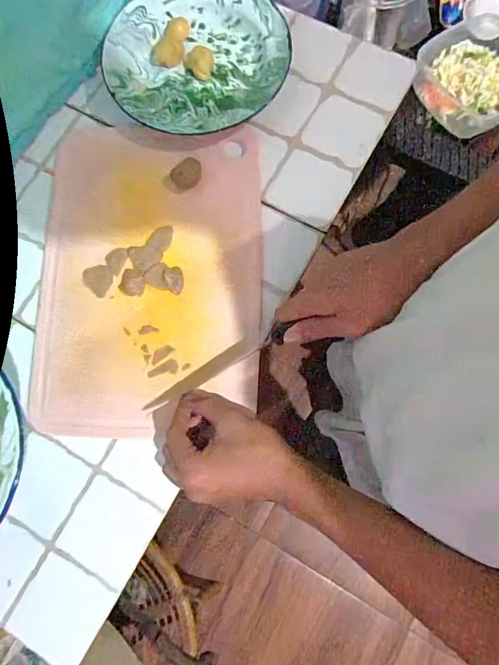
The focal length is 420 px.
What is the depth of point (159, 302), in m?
0.445
